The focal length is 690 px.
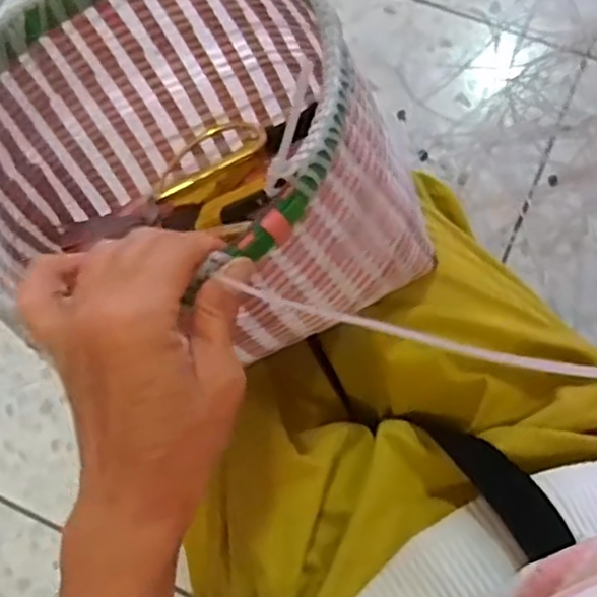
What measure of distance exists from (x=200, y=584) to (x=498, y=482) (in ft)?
0.68

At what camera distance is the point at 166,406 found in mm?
277

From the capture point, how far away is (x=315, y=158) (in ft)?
1.05

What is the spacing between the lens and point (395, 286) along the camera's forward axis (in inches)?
17.24

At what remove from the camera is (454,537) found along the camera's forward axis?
38.2 centimetres

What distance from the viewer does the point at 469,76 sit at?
3.251 ft

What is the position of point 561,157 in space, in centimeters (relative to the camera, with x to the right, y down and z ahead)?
(37.0, -19.6, 92.0)

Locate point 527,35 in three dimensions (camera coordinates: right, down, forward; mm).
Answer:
(348, -398, 996)

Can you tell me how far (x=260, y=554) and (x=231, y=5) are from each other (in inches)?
13.63

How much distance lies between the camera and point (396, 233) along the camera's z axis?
41.3 cm

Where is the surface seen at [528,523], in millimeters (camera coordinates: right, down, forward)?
(124, 119, 361)

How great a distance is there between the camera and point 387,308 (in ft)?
1.54

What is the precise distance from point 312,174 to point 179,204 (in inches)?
8.39

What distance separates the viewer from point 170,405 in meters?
0.28

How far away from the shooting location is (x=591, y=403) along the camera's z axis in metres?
0.42
